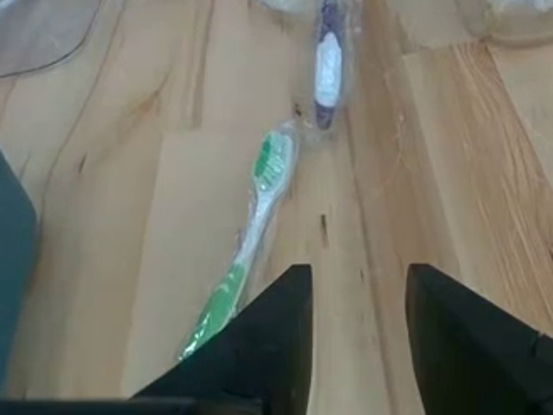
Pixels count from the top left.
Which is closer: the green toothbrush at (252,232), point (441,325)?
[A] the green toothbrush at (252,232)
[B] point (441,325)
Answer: B
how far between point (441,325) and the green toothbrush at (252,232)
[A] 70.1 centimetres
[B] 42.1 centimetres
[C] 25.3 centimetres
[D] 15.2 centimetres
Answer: D
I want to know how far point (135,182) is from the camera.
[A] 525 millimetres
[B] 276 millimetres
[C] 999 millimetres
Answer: B
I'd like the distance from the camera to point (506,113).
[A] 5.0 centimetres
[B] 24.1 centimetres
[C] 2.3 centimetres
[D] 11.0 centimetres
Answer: B
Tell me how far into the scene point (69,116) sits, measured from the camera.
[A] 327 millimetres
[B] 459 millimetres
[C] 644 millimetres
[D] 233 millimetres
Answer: A
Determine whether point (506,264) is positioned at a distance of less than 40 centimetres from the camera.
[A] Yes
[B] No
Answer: A
